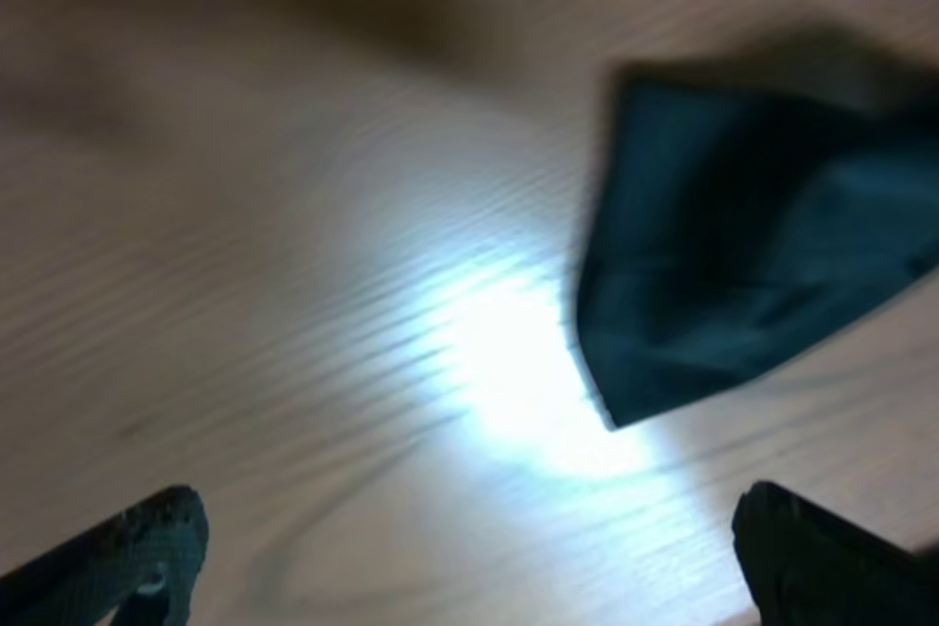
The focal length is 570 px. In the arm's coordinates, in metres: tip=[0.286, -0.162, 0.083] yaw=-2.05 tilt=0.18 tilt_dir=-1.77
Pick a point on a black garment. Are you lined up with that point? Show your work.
Black garment: at (786, 202)
Spot straight below the gripper: (418, 305)
Error right in the picture ≈ 0.118 m
Error up in the picture ≈ 0.032 m
Picture right, in the arm's axes = (cos(yaw), sin(yaw)) = (cos(-2.05), sin(-2.05)) = (-0.461, -0.887)
Picture up, in the arm's axes = (-sin(yaw), cos(yaw)) = (0.887, -0.461)
Move = error right × picture right + error up × picture up = 0.118 × (-0.461, -0.887) + 0.032 × (0.887, -0.461) = (-0.026, -0.119) m
Goal = tip + move = (0.286, -0.162) + (-0.026, -0.119) = (0.260, -0.281) m
Length of the move = √((-0.026)² + (-0.119)²) = 0.122 m
Lined up (within 0.02 m)? 0.122 ≥ 0.02, so no
